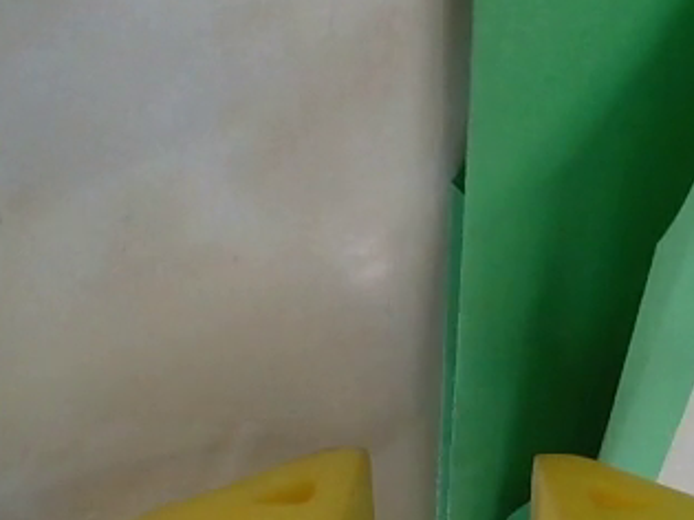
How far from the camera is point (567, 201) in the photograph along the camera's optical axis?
102mm

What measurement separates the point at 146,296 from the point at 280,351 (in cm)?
1.6

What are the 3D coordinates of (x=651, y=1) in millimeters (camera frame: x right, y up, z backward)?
(37, 32, -100)

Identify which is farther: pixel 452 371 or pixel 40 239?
pixel 452 371

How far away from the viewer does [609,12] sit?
9.8 cm

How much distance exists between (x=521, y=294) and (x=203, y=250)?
3.8cm

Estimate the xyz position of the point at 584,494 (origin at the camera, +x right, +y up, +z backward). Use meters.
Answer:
(0.022, -0.022, -0.080)

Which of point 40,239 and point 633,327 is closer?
point 40,239

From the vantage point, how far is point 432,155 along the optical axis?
0.097 metres

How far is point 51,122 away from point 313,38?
0.026m

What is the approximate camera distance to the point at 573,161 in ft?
0.333

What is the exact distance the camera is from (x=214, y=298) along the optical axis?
0.090 meters

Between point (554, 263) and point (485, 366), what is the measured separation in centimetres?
1.5

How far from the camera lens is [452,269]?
0.102 metres

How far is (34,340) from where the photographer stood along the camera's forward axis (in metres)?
0.083

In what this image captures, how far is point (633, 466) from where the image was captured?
0.121 meters

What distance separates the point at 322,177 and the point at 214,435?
0.095 ft

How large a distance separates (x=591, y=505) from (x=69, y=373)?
5.0cm

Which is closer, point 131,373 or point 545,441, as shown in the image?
point 131,373

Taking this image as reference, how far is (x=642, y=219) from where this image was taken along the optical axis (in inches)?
4.27

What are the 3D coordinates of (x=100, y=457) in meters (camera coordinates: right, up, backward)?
(-0.024, -0.019, -0.089)
